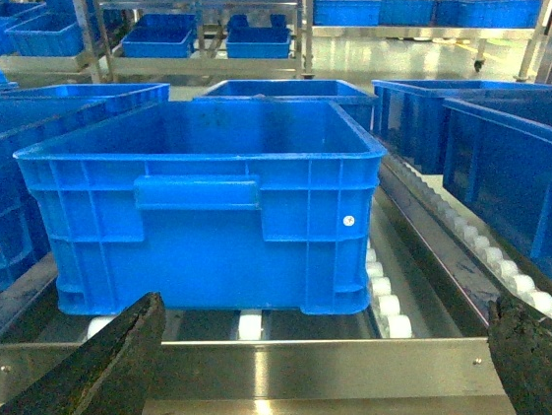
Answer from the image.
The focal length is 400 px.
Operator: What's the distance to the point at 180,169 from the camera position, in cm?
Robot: ~33.3 cm
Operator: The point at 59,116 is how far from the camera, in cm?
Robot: ~56.4 cm
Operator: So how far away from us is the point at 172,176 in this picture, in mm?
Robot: ~332 mm
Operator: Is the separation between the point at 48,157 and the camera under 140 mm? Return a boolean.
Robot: false
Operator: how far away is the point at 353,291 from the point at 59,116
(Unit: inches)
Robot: ~18.5 in
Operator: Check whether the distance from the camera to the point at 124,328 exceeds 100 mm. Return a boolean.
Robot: false
